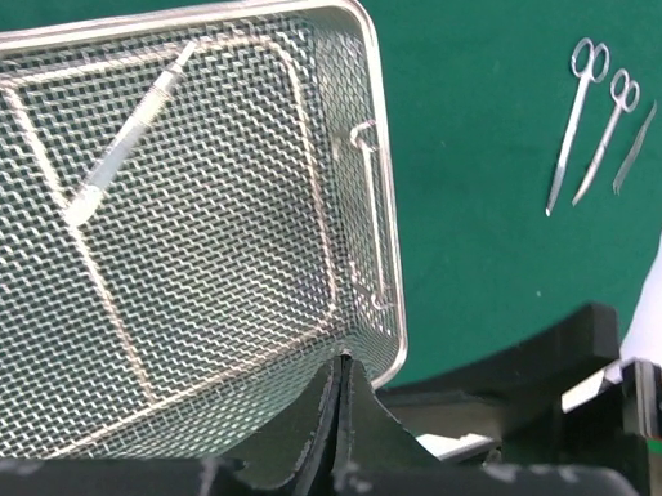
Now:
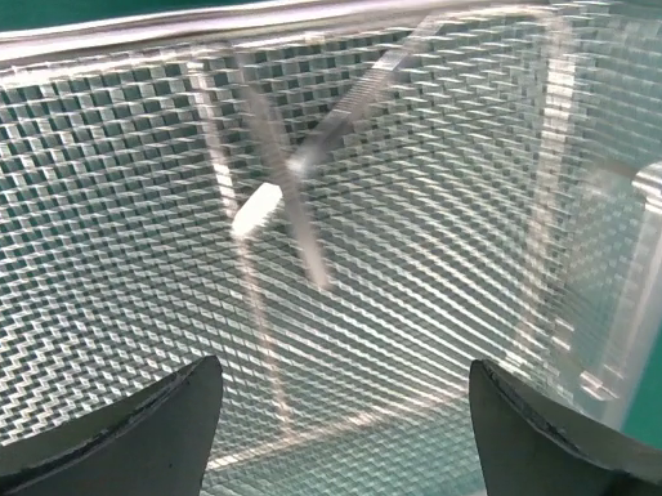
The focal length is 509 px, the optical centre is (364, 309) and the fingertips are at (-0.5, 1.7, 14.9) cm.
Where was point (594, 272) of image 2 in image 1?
[353, 209]
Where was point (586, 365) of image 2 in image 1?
[371, 288]
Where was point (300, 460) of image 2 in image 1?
[168, 423]
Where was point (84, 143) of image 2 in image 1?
out of view
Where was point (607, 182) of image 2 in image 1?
[340, 146]
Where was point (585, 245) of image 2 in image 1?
[343, 191]
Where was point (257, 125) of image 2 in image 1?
[72, 132]
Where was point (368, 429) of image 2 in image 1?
[223, 386]
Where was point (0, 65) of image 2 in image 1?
out of view
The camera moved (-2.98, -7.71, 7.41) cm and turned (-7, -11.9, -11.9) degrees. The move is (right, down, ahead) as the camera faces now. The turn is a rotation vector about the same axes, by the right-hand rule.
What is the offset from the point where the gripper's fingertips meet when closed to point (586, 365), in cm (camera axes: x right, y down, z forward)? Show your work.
In image 1: (371, 288)
Lens distortion: small
Corrected for the turn = (371, 288) rotated by (7, 11.9, 11.9) degrees = (490, 237)
Parallax in y = 237 − 365 = -128 px
Pixels from centre = 237 − 309 = -72 px
Depth = (focal length × move down − pixels from centre × move ahead) / parallax = (509 × (-7.71) − (-72) × 7.41) / (-128) = (-3924.39 − (-533.52)) / (-128) = -3390.87 / (-128) = 26.5 cm
Right of the camera = (x − centre x) × depth / focal length = (586 − 364) × 26.5 / 509 = 11.6 cm
Down from the camera = (y − centre y) × depth / focal length = (365 − 309) × 26.5 / 509 = 2.9 cm
From the fingertips = (right, down, depth) − fingertips = (11.6, 2.9, 26.5) − (-0.5, 1.7, 14.9) = (12.1, 1.2, 11.6) cm
If I closed now, would that point be between the fingertips? no
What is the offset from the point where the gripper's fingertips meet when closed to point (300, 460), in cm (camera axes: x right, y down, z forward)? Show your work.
In image 1: (168, 423)
Lens distortion: small
Corrected for the turn = (168, 423) rotated by (7, 11.9, 11.9) degrees = (272, 326)
Parallax in y = 326 − 460 = -134 px
Pixels from centre = 326 − 309 = 17 px
Depth = (focal length × move down − pixels from centre × move ahead) / parallax = (509 × (-7.71) − 17 × 7.41) / (-134) = (-3924.39 − 125.97) / (-134) = -4050.36 / (-134) = 30.2 cm
Right of the camera = (x − centre x) × depth / focal length = (300 − 364) × 30.2 / 509 = -3.8 cm
Down from the camera = (y − centre y) × depth / focal length = (460 − 309) × 30.2 / 509 = 9.0 cm
From the fingertips = (right, down, depth) − fingertips = (-3.8, 9.0, 30.2) − (-0.5, 1.7, 14.9) = (-3.3, 7.3, 15.3) cm
If I closed now, would that point be between the fingertips? no
